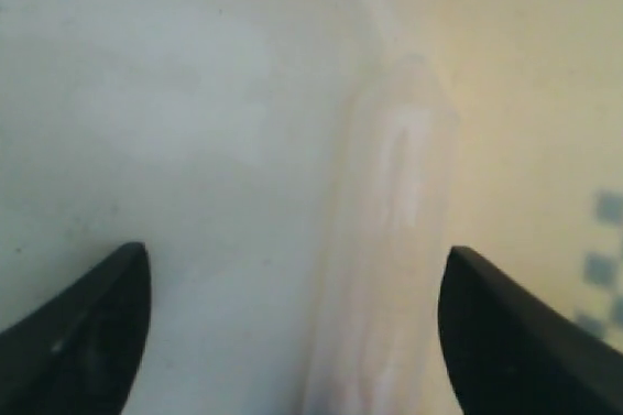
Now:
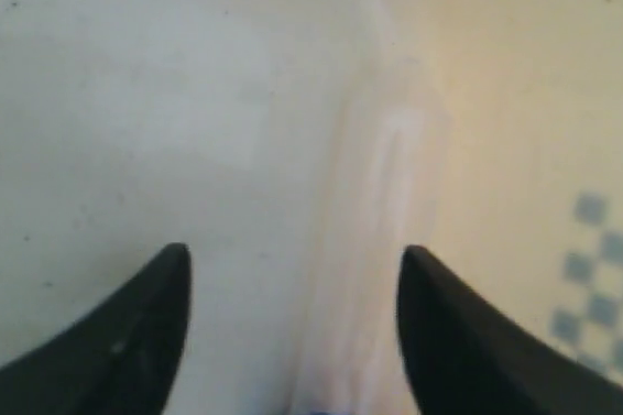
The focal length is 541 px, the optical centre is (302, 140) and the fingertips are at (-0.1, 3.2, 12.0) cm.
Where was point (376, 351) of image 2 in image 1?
[391, 359]
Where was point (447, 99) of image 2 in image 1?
[457, 98]
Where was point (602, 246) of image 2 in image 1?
out of view
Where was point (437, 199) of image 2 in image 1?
[448, 201]
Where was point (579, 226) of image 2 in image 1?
[598, 225]
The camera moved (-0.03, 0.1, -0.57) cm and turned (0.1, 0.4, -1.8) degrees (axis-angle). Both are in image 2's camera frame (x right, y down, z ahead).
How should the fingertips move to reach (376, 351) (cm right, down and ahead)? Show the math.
In image 1: (391, 359)
Lens distortion: small, but the point shifts too little to triangulate reliably
Depth by eye ≈ 15.9 cm
Right of the camera = (x − centre x) × depth / focal length = (376 − 302) × 15.9 / 541 = 2.2 cm
Down from the camera = (y − centre y) × depth / focal length = (351 − 140) × 15.9 / 541 = 6.2 cm
Offset = (right, down, depth) − fingertips = (2.2, 6.2, 15.9) − (-0.1, 3.2, 12.0) = (2.3, 3.0, 3.9) cm
Between the fingers? no
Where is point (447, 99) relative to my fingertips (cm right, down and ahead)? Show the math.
In image 1: (457, 98)
Lens distortion: small
Corrected for the turn = (457, 98) rotated by (-0.1, -0.4, 1.8) degrees = (454, 104)
Parallax in x = 454 − 447 = 7 px, too small to triangulate
Depth by eye ≈ 15.5 cm
Right of the camera = (x − centre x) × depth / focal length = (447 − 302) × 15.5 / 541 = 4.2 cm
Down from the camera = (y − centre y) × depth / focal length = (99 − 140) × 15.5 / 541 = -1.2 cm
Offset = (right, down, depth) − fingertips = (4.2, -1.2, 15.5) − (-0.1, 3.2, 12.0) = (4.3, -4.4, 3.5) cm
Between the fingers? no
